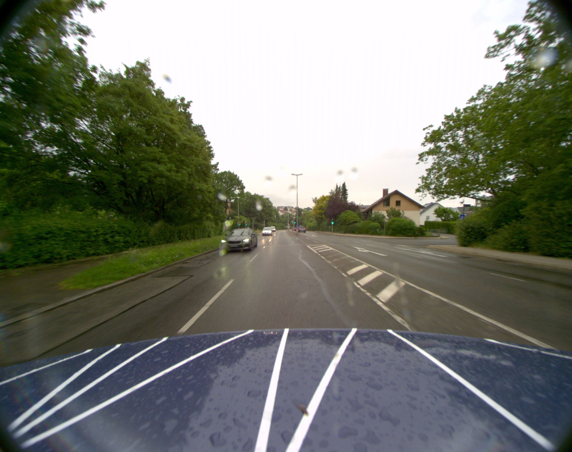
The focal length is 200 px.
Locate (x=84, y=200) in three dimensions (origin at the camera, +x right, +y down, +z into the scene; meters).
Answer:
(-10.68, -1.43, 10.57)

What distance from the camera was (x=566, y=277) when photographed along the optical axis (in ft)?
21.4

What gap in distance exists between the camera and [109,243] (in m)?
9.92

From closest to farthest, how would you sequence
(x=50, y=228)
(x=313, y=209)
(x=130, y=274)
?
(x=130, y=274)
(x=50, y=228)
(x=313, y=209)

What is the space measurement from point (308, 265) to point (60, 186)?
14.8 metres

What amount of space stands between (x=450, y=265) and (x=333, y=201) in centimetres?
4012

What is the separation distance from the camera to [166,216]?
711 inches

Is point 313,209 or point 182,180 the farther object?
point 313,209

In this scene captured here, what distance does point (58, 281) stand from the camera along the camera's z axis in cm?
606

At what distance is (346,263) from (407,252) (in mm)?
6153

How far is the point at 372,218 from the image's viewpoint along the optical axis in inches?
1396

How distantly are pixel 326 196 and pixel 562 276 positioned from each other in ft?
179

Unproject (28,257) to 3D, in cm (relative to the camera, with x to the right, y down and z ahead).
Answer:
(-869, 99, 674)

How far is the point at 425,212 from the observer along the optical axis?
70.0 meters

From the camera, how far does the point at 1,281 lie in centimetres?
592

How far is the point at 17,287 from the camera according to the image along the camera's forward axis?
555 cm

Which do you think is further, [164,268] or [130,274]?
[164,268]

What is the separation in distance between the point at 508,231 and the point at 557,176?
118 inches

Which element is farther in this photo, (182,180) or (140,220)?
(140,220)

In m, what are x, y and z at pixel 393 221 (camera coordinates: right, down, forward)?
(16.56, -1.04, 31.35)

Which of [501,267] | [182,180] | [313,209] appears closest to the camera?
[501,267]

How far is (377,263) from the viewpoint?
27.5 ft

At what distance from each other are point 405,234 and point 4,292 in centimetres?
3563
